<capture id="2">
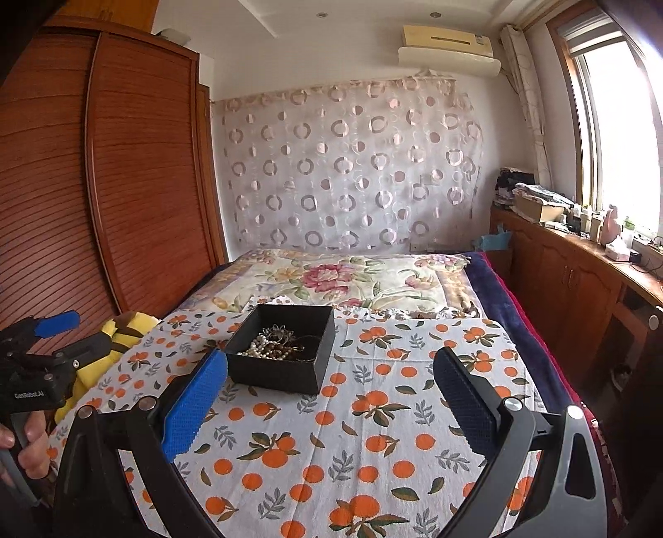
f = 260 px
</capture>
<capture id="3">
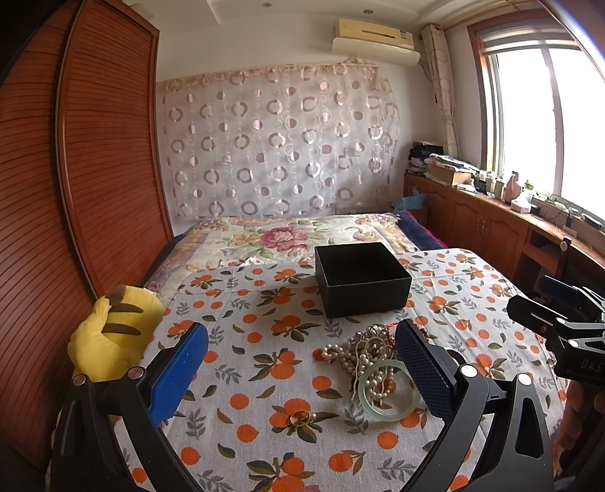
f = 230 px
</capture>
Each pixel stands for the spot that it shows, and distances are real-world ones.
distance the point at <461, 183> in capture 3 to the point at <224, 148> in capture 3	2.082 metres
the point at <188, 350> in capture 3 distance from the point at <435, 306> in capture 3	0.362 metres
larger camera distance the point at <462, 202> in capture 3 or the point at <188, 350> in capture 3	the point at <462, 202> in capture 3
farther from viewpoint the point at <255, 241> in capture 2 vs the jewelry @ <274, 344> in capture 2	the point at <255, 241> in capture 2
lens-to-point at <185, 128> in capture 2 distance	1.041 metres
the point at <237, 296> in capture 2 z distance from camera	1.077 metres
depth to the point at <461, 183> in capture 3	1.491 metres
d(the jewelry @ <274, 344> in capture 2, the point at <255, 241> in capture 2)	2.146 metres
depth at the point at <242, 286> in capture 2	1.159 metres
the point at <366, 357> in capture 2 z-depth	0.355 metres
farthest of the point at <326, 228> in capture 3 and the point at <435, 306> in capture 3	the point at <326, 228> in capture 3
